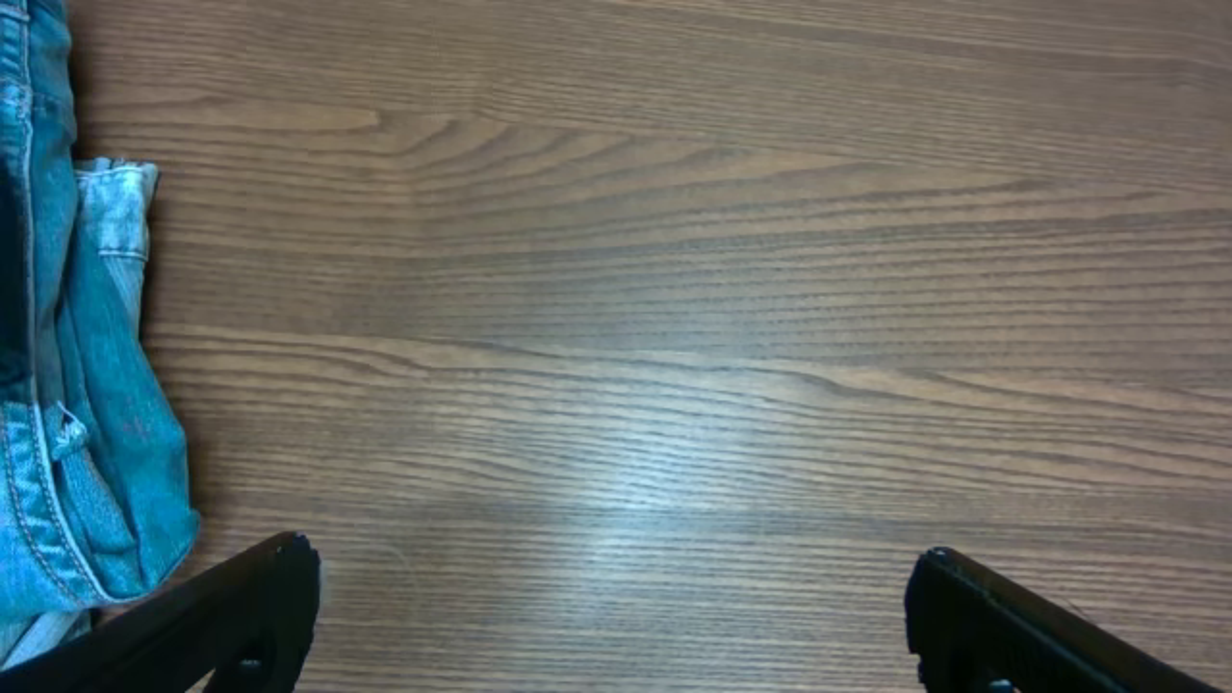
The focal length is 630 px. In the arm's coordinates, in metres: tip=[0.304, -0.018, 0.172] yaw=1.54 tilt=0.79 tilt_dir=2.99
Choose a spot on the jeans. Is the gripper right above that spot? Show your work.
Jeans: at (97, 513)
Spot straight below the gripper: (562, 561)
Gap right in the image ≈ -0.153 m
Gap up in the image ≈ 0.013 m
Image right, in the arm's axes = (cos(yaw), sin(yaw)) = (cos(1.54), sin(1.54)) = (0.031, 1.000)
Image up, in the arm's axes = (-sin(yaw), cos(yaw)) = (-1.000, 0.031)
Move = gap right × image right + gap up × image up = -0.153 × (0.031, 1.000) + 0.013 × (-1.000, 0.031) = (-0.018, -0.153) m
Goal = tip + move = (0.304, -0.018) + (-0.018, -0.153) = (0.286, -0.171) m
Distance to move = √((-0.018)² + (-0.153)²) = 0.154 m
Lined up (within 0.02 m)? 0.154 ≥ 0.02, so no
